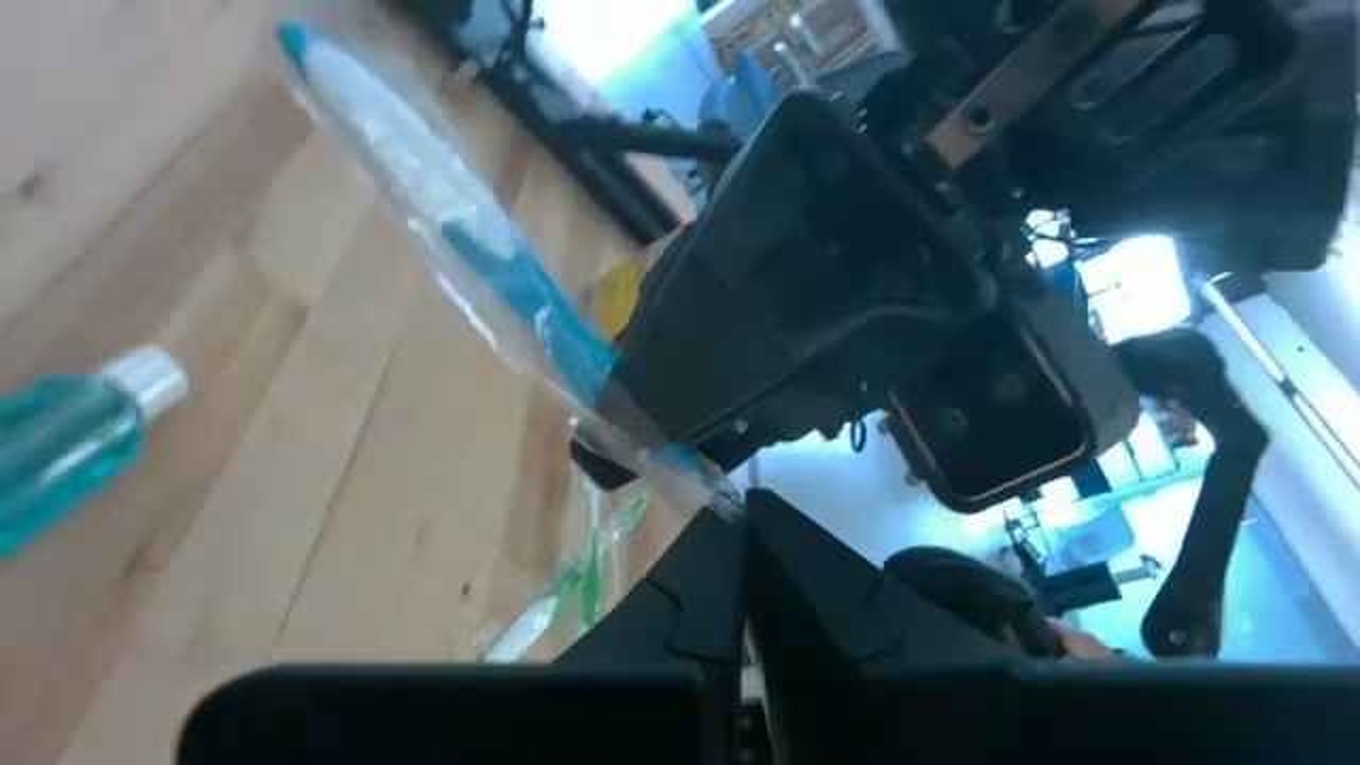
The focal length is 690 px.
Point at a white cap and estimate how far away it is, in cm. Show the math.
Location: (143, 370)
Edge pixels: (125, 354), (173, 404)
Span in pixels = √((173 − 125)² + (404 − 354)²) = 69 px
Actual span ≈ 2.3 cm
Distance from the camera = focal length × actual span ÷ span in pixels = 690 × 2.3 ÷ 69 = 23.0 cm
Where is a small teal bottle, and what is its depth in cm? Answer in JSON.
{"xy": [73, 421], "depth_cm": 21.5}
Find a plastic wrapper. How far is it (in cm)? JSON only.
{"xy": [366, 94], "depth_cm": 12.9}
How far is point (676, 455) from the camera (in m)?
0.120
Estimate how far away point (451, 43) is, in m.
0.516
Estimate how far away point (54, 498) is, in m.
0.208
